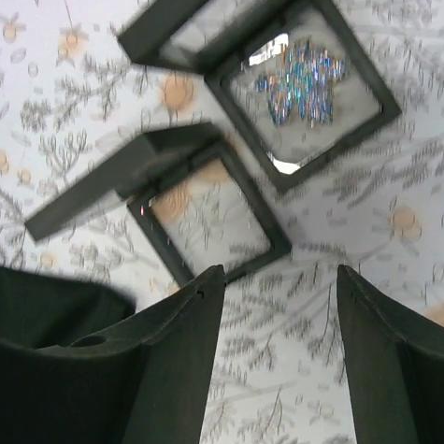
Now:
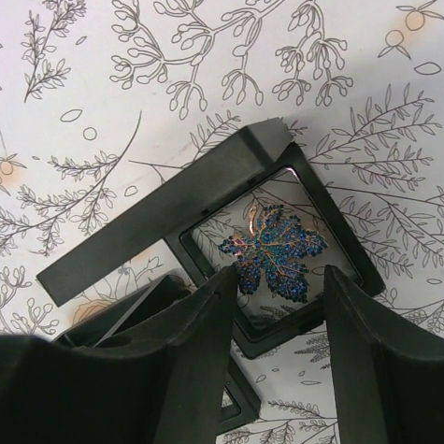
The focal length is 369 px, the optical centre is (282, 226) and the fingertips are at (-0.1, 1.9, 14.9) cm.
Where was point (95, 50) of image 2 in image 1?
out of view
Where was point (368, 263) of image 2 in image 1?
[388, 94]
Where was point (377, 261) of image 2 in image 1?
[395, 96]
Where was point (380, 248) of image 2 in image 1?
[399, 85]
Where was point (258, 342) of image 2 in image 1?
[289, 178]
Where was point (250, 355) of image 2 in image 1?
[283, 190]
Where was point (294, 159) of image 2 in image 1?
[321, 0]
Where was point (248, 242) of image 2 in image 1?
[280, 77]
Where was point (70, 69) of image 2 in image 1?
out of view
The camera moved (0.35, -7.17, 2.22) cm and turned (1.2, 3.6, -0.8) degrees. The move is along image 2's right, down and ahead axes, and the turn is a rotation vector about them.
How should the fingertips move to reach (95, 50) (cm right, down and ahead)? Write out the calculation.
Same point in image 1: out of view, so can't triangulate
Depth by eye ≈ 15.2 cm
Right of the camera ≈ -7.8 cm
Down from the camera ≈ -7.4 cm
Offset = (right, down, depth) - fingertips = (-7.8, -7.4, 15.2) - (-0.1, 1.9, 14.9) = (-7.7, -9.3, 0.3) cm
Would the fingertips close on that exact spot? no
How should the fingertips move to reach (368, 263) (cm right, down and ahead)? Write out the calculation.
Same point in image 1: (388, 94)
Lens distortion: small
With the camera's turn undone = (388, 94) rotated by (-1.2, -3.6, 0.8) degrees = (364, 106)
Disparity in y = 106 - 263 = -157 px
Pixels from centre = 106 - 226 = -120 px
Depth = (focal length × move down - pixels from centre × move ahead) / disparity = (369 × (-7.17) - (-120) × 2.22) / (-157) = (-2645.73 - (-266.4)) / (-157) = -2379.33 / (-157) = 15.2 cm
Right of the camera = (x - centre x) × depth / focal length = (368 - 282) × 15.2 / 369 = 3.5 cm
Down from the camera = (y - centre y) × depth / focal length = (263 - 226) × 15.2 / 369 = 1.5 cm
Offset = (right, down, depth) - fingertips = (3.5, 1.5, 15.2) - (-0.1, 1.9, 14.9) = (3.6, -0.4, 0.3) cm
Would the fingertips close on that exact spot? maybe
